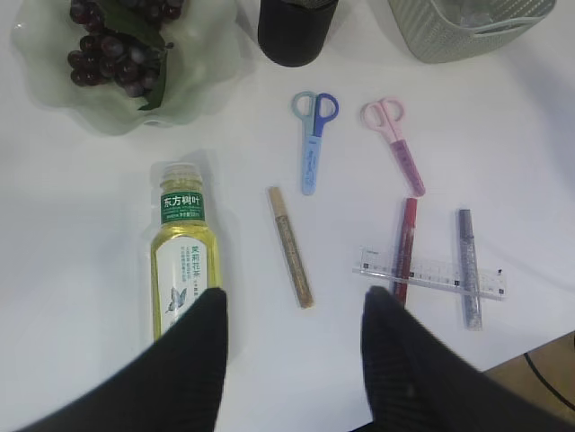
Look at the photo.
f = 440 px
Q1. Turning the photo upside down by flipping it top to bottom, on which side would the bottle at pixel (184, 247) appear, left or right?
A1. Left.

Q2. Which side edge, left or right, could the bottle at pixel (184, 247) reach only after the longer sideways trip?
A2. Right.

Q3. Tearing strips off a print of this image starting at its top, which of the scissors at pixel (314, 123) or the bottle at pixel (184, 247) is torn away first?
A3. The scissors.

